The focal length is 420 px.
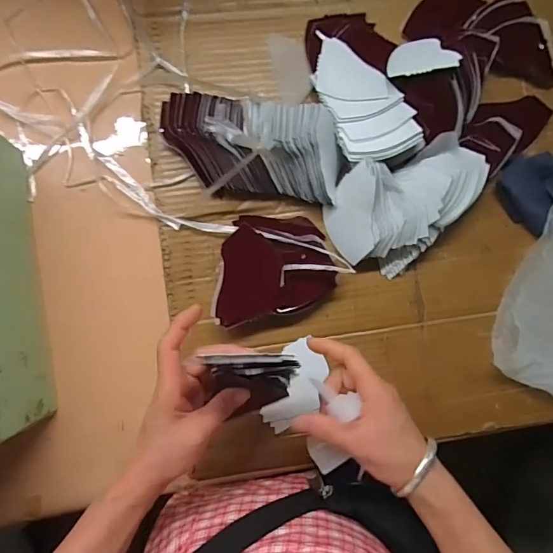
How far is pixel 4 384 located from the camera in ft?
1.16

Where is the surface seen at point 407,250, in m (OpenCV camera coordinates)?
(0.149, -0.029, 0.477)

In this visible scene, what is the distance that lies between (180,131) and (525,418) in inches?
20.31

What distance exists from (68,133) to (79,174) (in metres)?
0.05

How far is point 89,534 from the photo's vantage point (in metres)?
0.32

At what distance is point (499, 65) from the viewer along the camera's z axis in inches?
20.55

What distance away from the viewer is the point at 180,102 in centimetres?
44.2

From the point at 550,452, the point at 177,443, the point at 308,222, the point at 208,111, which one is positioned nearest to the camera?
the point at 177,443

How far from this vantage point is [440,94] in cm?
45.7

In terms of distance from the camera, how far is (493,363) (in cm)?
48.6

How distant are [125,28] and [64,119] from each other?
0.13 meters

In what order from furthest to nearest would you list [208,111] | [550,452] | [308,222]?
[550,452], [308,222], [208,111]

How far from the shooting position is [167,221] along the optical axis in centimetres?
47.4

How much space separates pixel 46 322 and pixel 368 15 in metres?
0.52

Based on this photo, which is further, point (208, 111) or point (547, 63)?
point (547, 63)

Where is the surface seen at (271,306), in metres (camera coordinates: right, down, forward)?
(-0.006, 0.032, 0.451)

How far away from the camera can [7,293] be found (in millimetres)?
370

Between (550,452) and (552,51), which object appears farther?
(550,452)

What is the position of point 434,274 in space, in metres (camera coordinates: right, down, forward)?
(0.188, -0.003, 0.500)

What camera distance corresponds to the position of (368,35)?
49.8 centimetres

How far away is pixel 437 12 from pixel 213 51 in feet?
0.91

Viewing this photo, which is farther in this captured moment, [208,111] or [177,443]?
[208,111]

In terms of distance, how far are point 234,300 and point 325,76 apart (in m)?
0.27
